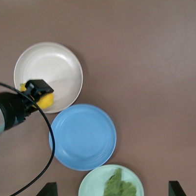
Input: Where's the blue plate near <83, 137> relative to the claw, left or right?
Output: Left.
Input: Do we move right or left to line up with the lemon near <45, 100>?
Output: Left.
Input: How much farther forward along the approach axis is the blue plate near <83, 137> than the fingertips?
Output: About 40.5 cm.
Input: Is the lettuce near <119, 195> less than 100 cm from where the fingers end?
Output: Yes.
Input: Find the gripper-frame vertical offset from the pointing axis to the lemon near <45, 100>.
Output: 6.2 cm up.
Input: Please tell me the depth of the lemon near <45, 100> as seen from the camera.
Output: About 47.0 cm.
